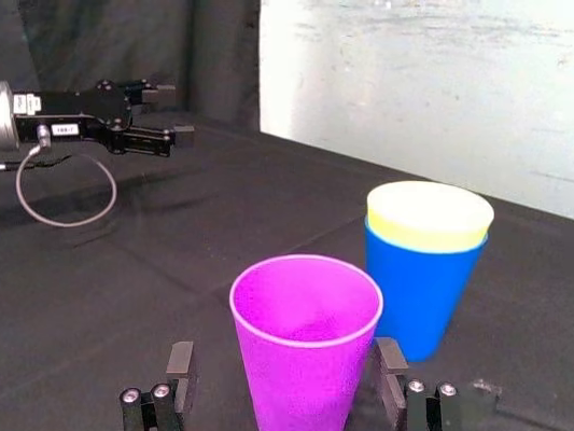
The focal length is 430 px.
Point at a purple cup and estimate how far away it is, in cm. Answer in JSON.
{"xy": [307, 311], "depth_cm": 21.6}
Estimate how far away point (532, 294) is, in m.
0.31
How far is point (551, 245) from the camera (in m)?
0.37
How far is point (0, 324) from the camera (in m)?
0.29
